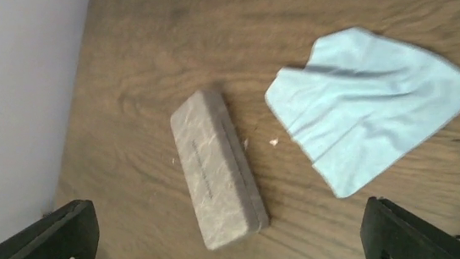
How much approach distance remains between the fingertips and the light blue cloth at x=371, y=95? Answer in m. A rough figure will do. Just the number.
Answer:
0.18
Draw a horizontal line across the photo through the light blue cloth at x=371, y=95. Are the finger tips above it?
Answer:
no
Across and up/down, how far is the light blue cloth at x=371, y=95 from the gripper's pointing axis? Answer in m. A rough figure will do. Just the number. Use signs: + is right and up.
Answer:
[0.12, -0.04]
